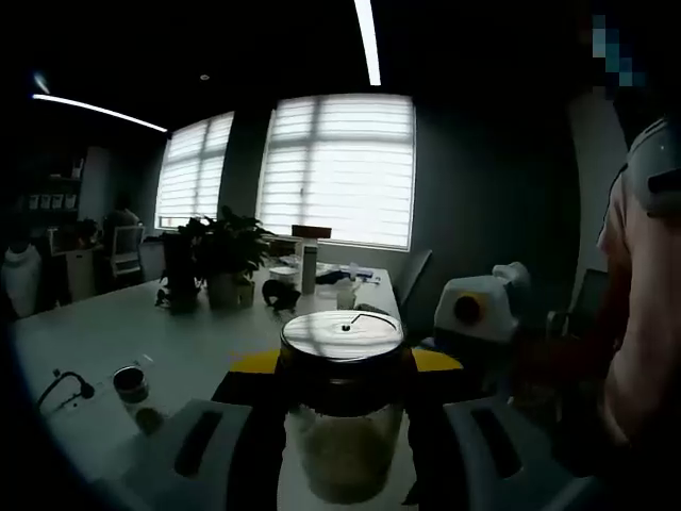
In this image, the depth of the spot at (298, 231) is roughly 1.71 m.
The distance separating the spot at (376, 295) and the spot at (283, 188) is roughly 1.83 m.
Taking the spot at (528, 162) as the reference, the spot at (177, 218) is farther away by 1.07 m.
